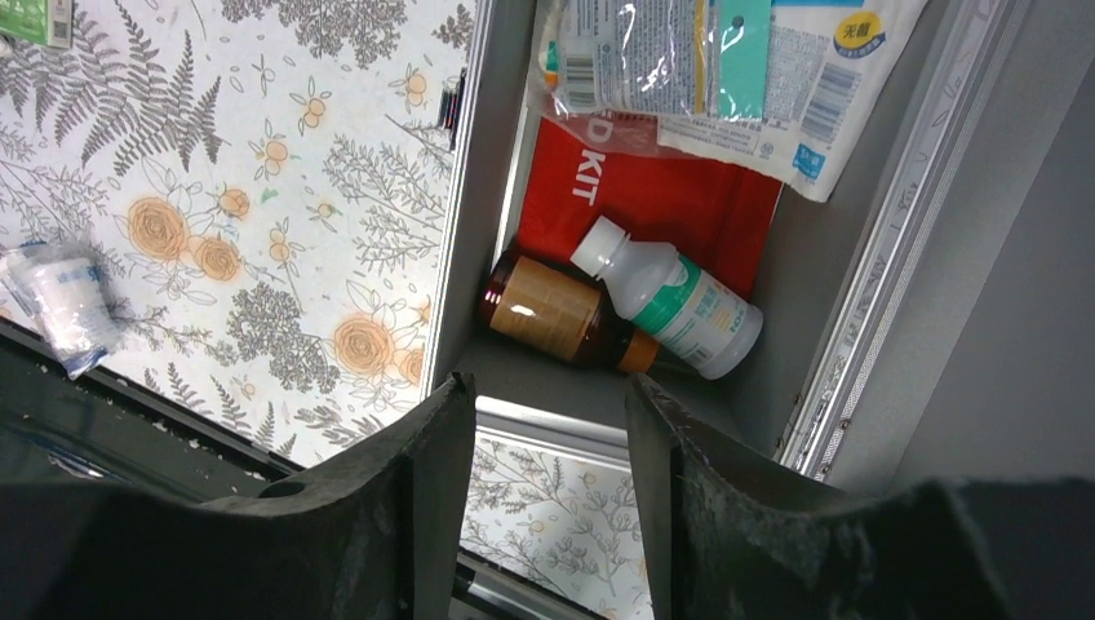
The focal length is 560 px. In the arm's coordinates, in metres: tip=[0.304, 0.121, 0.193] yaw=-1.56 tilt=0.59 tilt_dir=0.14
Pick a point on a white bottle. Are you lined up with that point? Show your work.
White bottle: pixel (666, 296)
Where the gripper would land: (578, 268)
Offset right in the image ~ 0.045 m
Offset up in the image ~ -0.010 m
Image right, in the arm's axes = (cos(yaw), sin(yaw)) = (cos(-1.56), sin(-1.56)) = (0.011, -1.000)
Image up, in the arm's axes = (-sin(yaw), cos(yaw)) = (1.000, 0.011)
Move = offset right * image right + offset up * image up = 0.045 * (0.011, -1.000) + (-0.010) * (1.000, 0.011) = (-0.010, -0.045) m
Goal = tip + move = (0.304, 0.121) + (-0.010, -0.045) = (0.294, 0.076) m
Distance to move = sqrt((-0.010)**2 + (-0.045)**2) = 0.046 m
Lined up (within 0.02 m)? 0.046 >= 0.02, so no
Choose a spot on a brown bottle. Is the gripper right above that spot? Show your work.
Brown bottle: pixel (549, 310)
Where the gripper would land: (578, 268)
Offset right in the image ~ -0.014 m
Offset up in the image ~ -0.022 m
Image right, in the arm's axes = (cos(yaw), sin(yaw)) = (cos(-1.56), sin(-1.56)) = (0.011, -1.000)
Image up, in the arm's axes = (-sin(yaw), cos(yaw)) = (1.000, 0.011)
Move = offset right * image right + offset up * image up = -0.014 * (0.011, -1.000) + (-0.022) * (1.000, 0.011) = (-0.022, 0.014) m
Goal = tip + move = (0.304, 0.121) + (-0.022, 0.014) = (0.282, 0.135) m
Distance to move = sqrt((-0.022)**2 + 0.014**2) = 0.026 m
Lined up (within 0.02 m)? 0.026 >= 0.02, so no
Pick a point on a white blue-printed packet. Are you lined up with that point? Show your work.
White blue-printed packet: pixel (51, 277)
Where the gripper would land: (578, 268)
Offset right in the image ~ -0.318 m
Offset up in the image ~ -0.012 m
Image right, in the arm's axes = (cos(yaw), sin(yaw)) = (cos(-1.56), sin(-1.56)) = (0.011, -1.000)
Image up, in the arm's axes = (-sin(yaw), cos(yaw)) = (1.000, 0.011)
Move = offset right * image right + offset up * image up = -0.318 * (0.011, -1.000) + (-0.012) * (1.000, 0.011) = (-0.015, 0.318) m
Goal = tip + move = (0.304, 0.121) + (-0.015, 0.318) = (0.289, 0.439) m
Distance to move = sqrt((-0.015)**2 + 0.318**2) = 0.318 m
Lined up (within 0.02 m)? 0.318 >= 0.02, so no
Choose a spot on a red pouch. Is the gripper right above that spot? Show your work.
Red pouch: pixel (694, 203)
Where the gripper would land: (578, 268)
Offset right in the image ~ 0.060 m
Offset up in the image ~ 0.031 m
Image right, in the arm's axes = (cos(yaw), sin(yaw)) = (cos(-1.56), sin(-1.56)) = (0.011, -1.000)
Image up, in the arm's axes = (-sin(yaw), cos(yaw)) = (1.000, 0.011)
Move = offset right * image right + offset up * image up = 0.060 * (0.011, -1.000) + 0.031 * (1.000, 0.011) = (0.032, -0.060) m
Goal = tip + move = (0.304, 0.121) + (0.032, -0.060) = (0.336, 0.061) m
Distance to move = sqrt(0.032**2 + (-0.060)**2) = 0.068 m
Lined up (within 0.02 m)? 0.068 >= 0.02, so no
